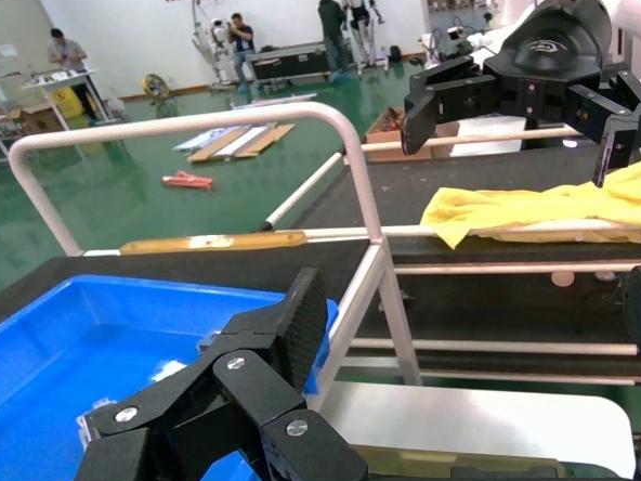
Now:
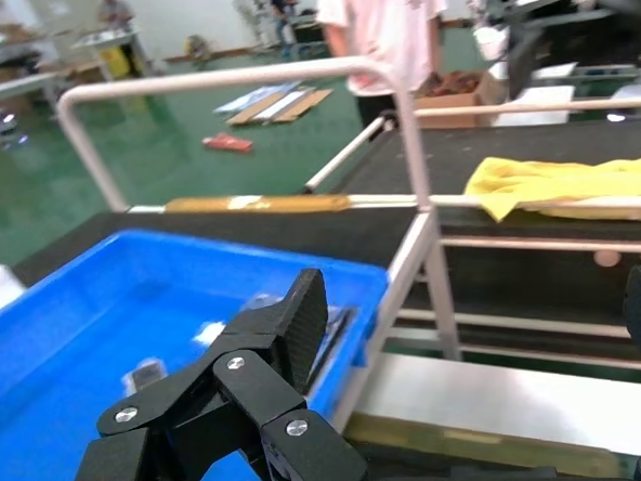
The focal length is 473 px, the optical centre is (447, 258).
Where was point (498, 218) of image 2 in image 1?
[453, 245]
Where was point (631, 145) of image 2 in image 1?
[576, 171]
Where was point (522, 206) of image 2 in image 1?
[475, 233]
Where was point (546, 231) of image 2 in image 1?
[498, 255]
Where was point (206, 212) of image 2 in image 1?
[163, 253]
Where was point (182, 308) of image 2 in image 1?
[135, 350]
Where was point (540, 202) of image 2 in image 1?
[492, 228]
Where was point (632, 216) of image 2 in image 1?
[578, 237]
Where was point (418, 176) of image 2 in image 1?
[368, 210]
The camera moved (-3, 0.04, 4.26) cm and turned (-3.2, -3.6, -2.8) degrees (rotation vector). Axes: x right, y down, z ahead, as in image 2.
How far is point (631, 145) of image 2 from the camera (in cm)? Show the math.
Match in image 1: (576, 171)
Lens distortion: small
Corrected for the turn = (576, 171) rotated by (3.2, 3.6, 2.8) degrees = (615, 149)
Disparity in x = 615 - 631 = -16 px
Pixels from centre = 615 - 447 = 168 px
Depth = (focal length * move right - pixels from centre * move ahead) / disparity = (473 * (-3) - 168 * 4.26) / (-16) = (-1419 - 715.68) / (-16) = -2134.68 / (-16) = 133.4 cm
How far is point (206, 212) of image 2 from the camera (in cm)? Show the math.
Match in image 1: (163, 253)
Lens distortion: small
Corrected for the turn = (163, 253) rotated by (3.2, 3.6, 2.8) degrees = (202, 214)
Disparity in x = 202 - 206 = -4 px, too small to triangulate
Depth by eye ~ 79.8 cm
